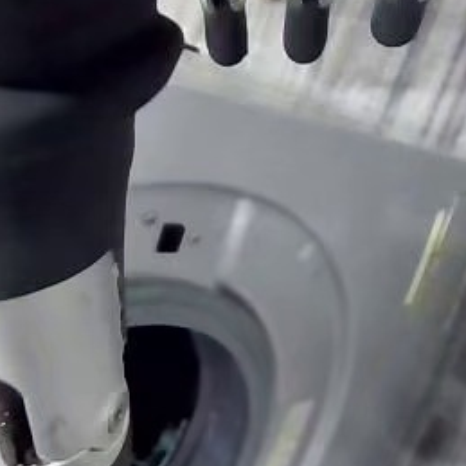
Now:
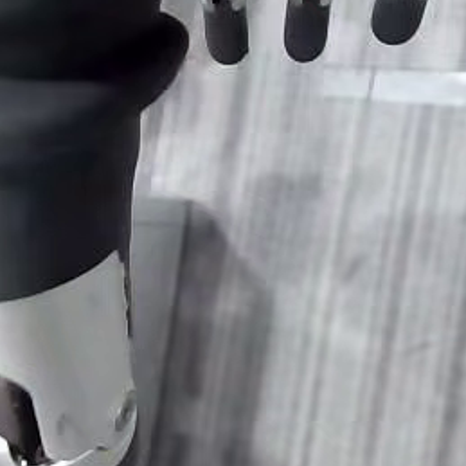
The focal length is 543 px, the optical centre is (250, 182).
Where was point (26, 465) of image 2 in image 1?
on the gripper
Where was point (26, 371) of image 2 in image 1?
on the gripper
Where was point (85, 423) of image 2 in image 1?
on the gripper
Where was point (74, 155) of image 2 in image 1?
on the gripper
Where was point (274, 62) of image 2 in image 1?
out of view
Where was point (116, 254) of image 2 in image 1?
on the gripper
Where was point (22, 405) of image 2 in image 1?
on the gripper
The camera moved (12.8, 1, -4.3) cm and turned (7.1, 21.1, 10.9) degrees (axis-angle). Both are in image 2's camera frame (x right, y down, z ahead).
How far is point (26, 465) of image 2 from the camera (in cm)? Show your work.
Same point in image 1: it moves with the camera, so can't triangulate
Depth ≈ 6.5 cm
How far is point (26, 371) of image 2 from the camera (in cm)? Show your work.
Same point in image 1: it moves with the camera, so can't triangulate
Depth ≈ 6.0 cm
